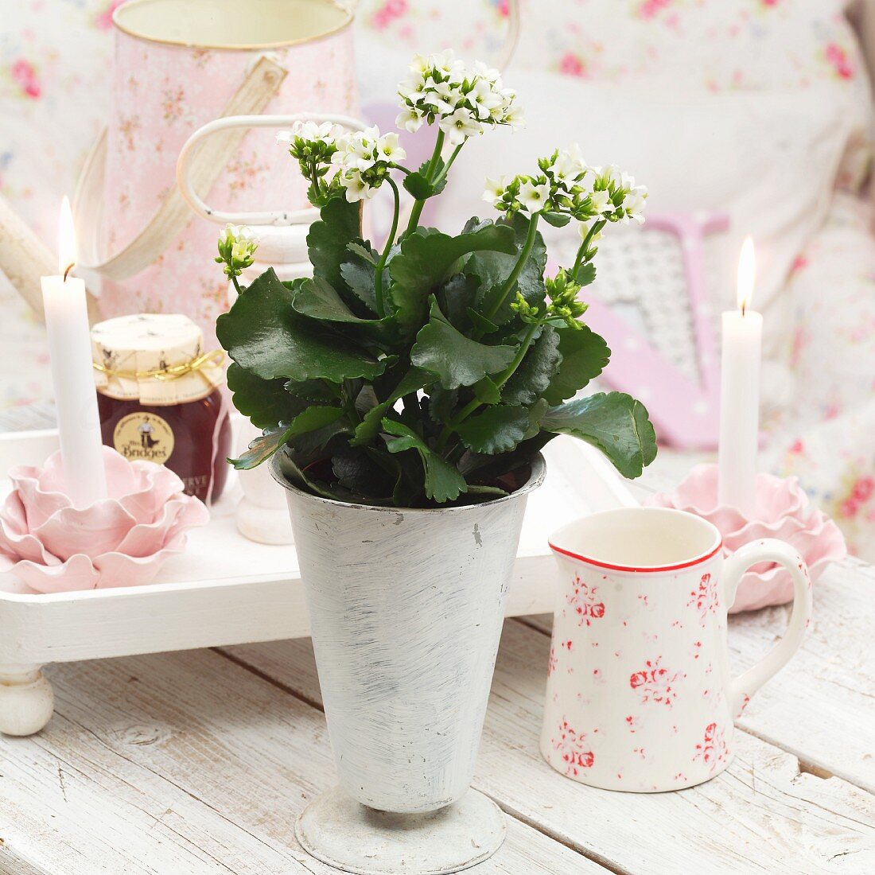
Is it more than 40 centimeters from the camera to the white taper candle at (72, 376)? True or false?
True.
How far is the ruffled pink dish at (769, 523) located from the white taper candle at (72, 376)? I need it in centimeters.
37.6 centimeters.
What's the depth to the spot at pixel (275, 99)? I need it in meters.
1.110 meters.
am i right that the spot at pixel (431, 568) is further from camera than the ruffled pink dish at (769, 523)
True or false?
False.
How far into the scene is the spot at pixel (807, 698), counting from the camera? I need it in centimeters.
89.8 centimeters.
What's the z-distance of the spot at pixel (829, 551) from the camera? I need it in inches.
38.3 inches.
